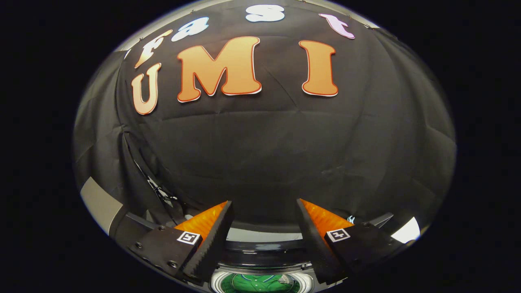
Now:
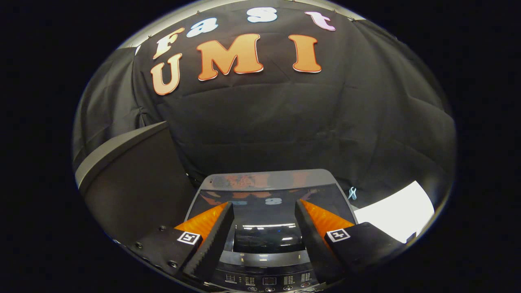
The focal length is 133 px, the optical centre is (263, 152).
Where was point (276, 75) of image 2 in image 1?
[278, 100]
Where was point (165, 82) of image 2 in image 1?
[144, 99]
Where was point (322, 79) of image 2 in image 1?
[338, 106]
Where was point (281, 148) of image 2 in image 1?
[279, 187]
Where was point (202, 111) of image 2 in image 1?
[185, 140]
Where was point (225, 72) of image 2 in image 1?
[210, 92]
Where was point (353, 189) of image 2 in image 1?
[351, 217]
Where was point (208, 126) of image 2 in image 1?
[193, 158]
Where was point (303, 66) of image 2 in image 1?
[315, 87]
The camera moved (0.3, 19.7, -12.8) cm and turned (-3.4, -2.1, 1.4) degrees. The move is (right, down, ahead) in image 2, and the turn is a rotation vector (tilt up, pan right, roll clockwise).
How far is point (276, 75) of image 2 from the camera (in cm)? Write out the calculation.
In image 1: (278, 100)
Lens distortion: too large to triangulate
Depth ~ 58.1 cm
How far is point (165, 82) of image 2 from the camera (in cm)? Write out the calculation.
In image 1: (144, 99)
Lens distortion: too large to triangulate
Depth ~ 60.6 cm
